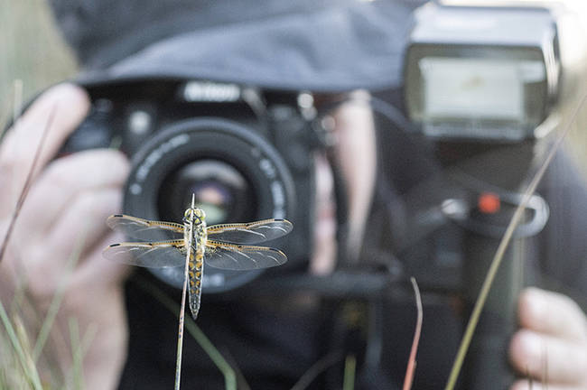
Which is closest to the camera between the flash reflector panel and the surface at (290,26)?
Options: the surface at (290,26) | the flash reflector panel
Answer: the flash reflector panel
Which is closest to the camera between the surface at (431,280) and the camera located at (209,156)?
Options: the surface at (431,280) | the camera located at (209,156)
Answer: the camera located at (209,156)
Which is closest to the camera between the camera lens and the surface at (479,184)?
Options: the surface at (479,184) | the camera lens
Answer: the camera lens
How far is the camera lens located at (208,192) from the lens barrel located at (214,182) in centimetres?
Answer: 0.6 centimetres
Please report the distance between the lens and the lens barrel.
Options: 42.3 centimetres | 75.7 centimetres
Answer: 42.3 centimetres
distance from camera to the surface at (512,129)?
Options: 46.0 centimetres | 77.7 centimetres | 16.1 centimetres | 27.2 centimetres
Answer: 46.0 centimetres
